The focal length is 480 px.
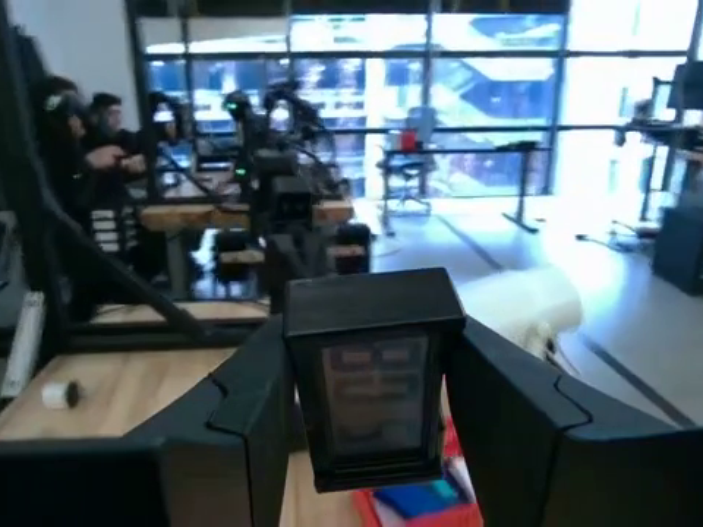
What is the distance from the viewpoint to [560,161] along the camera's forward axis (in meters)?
4.423

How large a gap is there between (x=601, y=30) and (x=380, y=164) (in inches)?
86.71

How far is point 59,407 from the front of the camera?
1.958 feet

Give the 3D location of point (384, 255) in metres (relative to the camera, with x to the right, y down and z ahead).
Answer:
(0.234, -0.060, 3.484)

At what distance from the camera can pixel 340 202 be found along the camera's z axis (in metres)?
1.734

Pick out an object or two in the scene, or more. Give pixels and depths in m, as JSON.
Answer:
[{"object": "dark rectangular block", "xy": [374, 372], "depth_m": 0.101}]

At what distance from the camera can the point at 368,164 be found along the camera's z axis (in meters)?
4.251

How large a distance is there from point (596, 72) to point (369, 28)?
2.033m

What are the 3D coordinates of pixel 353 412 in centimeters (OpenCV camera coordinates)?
(0.0, 3.3, 10.8)

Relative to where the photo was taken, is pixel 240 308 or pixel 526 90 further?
pixel 526 90

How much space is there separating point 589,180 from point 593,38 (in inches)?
48.21

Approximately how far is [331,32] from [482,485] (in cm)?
431.1

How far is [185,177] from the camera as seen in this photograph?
2014 mm

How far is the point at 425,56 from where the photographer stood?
13.282 ft

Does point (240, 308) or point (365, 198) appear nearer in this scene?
point (240, 308)

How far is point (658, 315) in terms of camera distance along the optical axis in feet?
8.757

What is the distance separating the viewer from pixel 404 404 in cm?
10.8

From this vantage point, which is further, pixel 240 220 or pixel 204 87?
pixel 204 87
